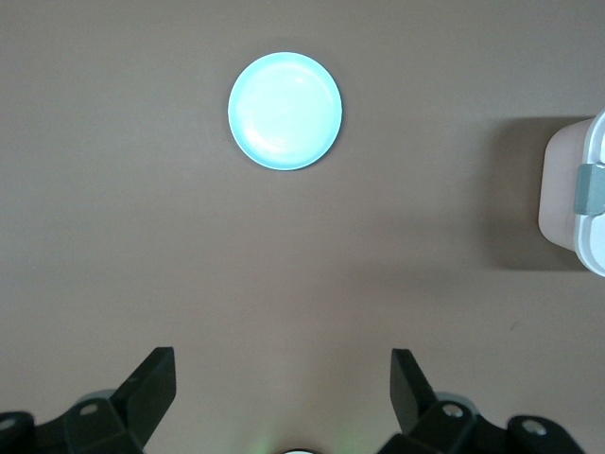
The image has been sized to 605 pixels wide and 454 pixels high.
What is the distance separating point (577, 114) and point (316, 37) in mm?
444

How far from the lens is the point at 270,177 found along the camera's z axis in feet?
2.064

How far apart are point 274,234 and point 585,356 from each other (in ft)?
1.974

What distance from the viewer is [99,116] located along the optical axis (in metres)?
0.624

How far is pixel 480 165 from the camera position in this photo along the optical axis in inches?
24.07

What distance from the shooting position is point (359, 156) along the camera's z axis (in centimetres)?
61.8

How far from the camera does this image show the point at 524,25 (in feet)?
1.886

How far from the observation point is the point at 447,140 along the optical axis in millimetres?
608

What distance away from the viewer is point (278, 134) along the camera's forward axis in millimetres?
612

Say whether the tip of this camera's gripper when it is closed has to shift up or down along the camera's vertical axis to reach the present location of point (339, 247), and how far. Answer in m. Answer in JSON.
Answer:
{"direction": "up", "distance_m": 0.034}

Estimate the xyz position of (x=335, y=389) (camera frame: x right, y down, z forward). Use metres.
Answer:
(0.056, 0.297, 0.686)

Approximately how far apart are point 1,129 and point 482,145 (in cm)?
82.6

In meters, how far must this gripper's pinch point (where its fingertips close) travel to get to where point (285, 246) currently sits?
0.484

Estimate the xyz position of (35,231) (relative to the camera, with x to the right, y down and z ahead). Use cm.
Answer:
(-49.1, 0.0, 66.1)

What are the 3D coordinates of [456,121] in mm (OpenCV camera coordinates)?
(249, -181, 602)

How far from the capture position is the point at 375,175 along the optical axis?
2.039 ft

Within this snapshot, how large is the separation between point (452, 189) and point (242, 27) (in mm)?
439

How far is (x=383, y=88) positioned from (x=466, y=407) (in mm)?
572

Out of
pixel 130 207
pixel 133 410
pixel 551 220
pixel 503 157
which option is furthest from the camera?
pixel 130 207

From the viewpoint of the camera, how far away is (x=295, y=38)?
592 millimetres

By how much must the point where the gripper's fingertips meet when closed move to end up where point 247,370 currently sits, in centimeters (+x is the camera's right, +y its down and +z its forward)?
(-9.9, 19.9, 52.3)

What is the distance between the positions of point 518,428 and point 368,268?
0.553 m

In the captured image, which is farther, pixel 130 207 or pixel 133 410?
pixel 130 207

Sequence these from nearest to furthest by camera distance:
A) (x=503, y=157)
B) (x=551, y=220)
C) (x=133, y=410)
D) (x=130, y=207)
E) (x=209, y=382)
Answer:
1. (x=133, y=410)
2. (x=551, y=220)
3. (x=503, y=157)
4. (x=130, y=207)
5. (x=209, y=382)

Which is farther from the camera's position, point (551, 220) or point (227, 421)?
point (227, 421)

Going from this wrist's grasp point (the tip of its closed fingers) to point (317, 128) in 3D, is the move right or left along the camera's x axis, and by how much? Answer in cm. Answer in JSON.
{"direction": "right", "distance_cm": 3.0}
